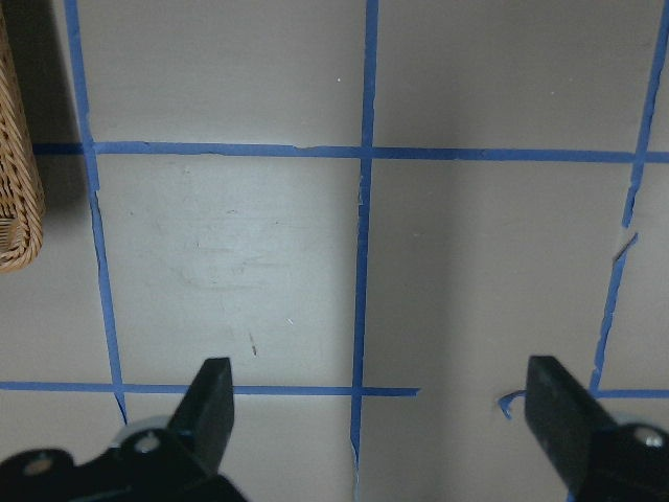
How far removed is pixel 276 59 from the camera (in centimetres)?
40.3

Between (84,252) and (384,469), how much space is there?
0.363 meters

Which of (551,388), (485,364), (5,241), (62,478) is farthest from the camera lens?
(485,364)

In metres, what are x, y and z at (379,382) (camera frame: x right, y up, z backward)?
(0.040, -0.130, -0.475)

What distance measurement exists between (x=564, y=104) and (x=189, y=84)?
1.049 feet

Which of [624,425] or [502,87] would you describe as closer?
[624,425]

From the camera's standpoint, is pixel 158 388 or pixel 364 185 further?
pixel 158 388

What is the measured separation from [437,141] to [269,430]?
32.5 cm

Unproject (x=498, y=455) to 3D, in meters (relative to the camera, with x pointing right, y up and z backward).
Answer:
(0.162, -0.209, -0.492)

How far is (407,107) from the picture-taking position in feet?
1.355

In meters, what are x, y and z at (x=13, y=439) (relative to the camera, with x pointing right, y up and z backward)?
(-0.330, -0.192, -0.486)

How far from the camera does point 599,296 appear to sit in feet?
1.483

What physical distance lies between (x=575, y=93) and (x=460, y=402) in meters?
0.302

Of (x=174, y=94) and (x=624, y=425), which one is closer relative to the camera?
(x=624, y=425)

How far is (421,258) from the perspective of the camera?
17.51 inches

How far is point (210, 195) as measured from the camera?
43.1 cm

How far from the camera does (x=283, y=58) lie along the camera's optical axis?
403 mm

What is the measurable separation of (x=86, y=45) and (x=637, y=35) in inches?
18.05

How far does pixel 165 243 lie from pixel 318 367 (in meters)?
0.186

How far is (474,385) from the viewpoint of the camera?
1.549 feet

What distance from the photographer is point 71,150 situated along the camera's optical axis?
0.420 meters

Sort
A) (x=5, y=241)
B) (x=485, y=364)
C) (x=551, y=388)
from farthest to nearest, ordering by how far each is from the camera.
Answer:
(x=485, y=364) → (x=5, y=241) → (x=551, y=388)

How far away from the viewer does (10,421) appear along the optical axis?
1.582 feet
